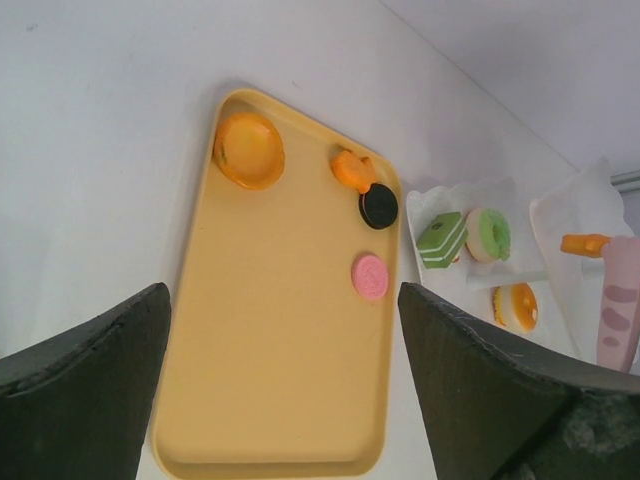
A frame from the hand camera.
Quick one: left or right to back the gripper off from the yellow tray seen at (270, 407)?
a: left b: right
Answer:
b
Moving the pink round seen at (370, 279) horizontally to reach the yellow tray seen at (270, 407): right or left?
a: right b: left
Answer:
b
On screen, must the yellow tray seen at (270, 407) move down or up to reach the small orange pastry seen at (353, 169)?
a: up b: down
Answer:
a
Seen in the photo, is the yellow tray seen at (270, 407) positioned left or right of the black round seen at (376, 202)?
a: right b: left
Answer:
b
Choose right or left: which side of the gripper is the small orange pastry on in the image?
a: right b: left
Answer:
a
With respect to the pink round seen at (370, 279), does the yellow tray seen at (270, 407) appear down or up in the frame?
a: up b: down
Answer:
b
